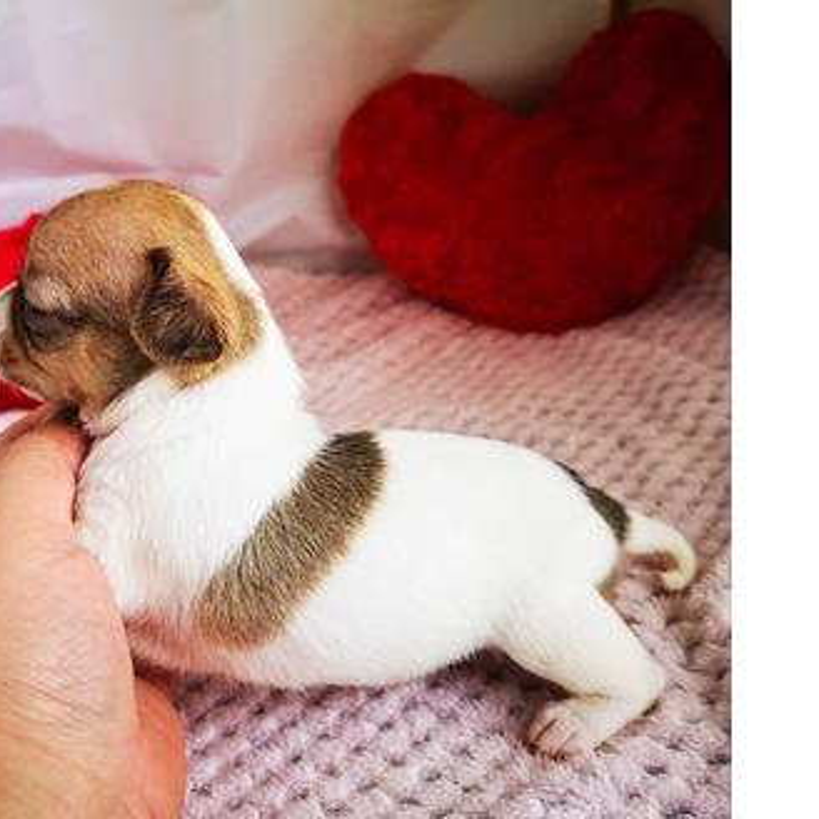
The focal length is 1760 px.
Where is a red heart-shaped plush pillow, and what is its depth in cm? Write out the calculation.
Position in the image: (550, 178)
Edge pixels: (365, 233), (730, 123)
Span in pixels = √((730 − 365)² + (233 − 123)²) = 381 px
Real span ≈ 28.0 cm
Depth = focal length × real span / span in pixels = 1760 × 28.0 / 381 = 129.3 cm
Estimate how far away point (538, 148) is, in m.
1.30
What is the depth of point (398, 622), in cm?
84.5
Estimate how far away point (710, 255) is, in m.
1.33
